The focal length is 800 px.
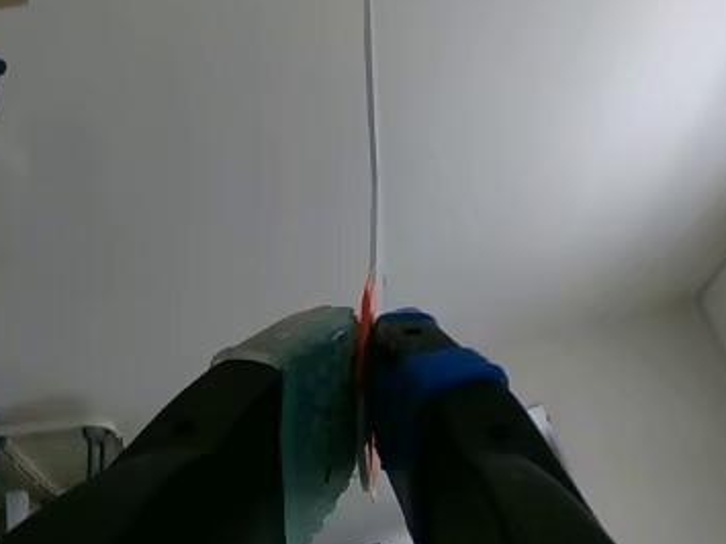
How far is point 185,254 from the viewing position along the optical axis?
63.55 inches

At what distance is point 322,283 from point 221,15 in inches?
31.93

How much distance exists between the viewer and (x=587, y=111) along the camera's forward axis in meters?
1.53

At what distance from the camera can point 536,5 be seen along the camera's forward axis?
4.106ft

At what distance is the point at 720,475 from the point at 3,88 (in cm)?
219.6

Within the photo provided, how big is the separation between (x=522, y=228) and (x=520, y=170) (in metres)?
0.24

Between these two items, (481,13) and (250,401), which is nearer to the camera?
(250,401)

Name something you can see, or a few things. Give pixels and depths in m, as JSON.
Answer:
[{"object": "thin white sheet", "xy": [369, 101], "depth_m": 1.322}]

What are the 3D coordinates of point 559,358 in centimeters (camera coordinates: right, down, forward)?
(63.9, 28.3, 255.0)

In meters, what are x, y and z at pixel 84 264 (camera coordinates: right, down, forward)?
(-0.518, -0.011, 1.559)

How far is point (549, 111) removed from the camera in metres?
1.50

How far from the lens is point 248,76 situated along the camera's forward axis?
4.087ft

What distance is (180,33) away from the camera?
1.15 meters

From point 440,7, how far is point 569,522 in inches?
48.08

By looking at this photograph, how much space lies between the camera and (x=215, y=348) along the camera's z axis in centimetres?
199.7

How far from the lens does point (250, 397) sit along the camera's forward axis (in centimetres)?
9.2

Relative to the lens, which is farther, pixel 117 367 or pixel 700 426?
pixel 700 426

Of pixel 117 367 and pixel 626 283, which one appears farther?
pixel 626 283
